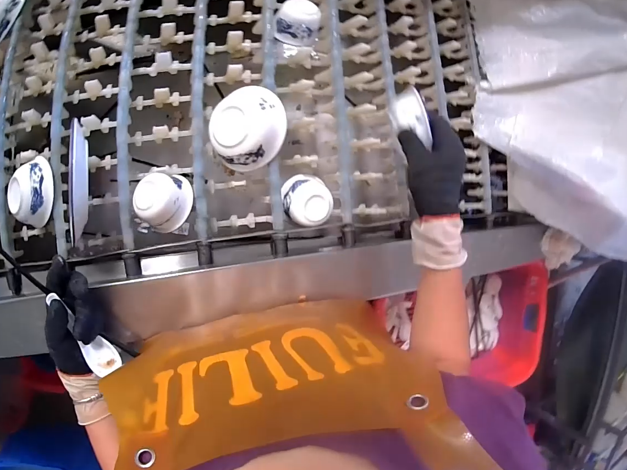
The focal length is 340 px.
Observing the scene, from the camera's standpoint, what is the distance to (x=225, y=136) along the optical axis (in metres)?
0.400

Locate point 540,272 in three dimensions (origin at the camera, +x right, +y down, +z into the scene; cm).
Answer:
(60.9, 9.2, 75.8)

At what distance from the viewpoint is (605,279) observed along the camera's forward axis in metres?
1.177

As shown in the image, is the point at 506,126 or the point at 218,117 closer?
the point at 218,117

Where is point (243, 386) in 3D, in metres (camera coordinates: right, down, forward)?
(-0.050, 0.103, 0.213)

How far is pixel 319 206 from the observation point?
45.5 cm

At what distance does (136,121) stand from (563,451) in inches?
99.07

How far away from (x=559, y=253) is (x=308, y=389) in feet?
2.241

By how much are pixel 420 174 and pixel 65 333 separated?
44.4 centimetres

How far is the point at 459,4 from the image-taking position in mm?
555

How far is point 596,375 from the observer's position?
1.173 meters

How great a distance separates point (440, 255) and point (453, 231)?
3.2 cm

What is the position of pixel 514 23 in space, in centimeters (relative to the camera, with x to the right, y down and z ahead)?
(42.0, -47.7, 53.3)

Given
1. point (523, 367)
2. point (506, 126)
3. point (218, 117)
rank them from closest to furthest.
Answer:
point (218, 117), point (506, 126), point (523, 367)

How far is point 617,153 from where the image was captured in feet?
1.631

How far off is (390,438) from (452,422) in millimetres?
43

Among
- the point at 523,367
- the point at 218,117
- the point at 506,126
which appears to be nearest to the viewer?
the point at 218,117

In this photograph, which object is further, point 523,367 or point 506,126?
point 523,367

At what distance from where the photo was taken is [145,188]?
38.1 centimetres

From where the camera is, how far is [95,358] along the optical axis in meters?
0.320

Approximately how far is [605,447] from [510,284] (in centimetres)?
144.2

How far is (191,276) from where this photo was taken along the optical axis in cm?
40.1
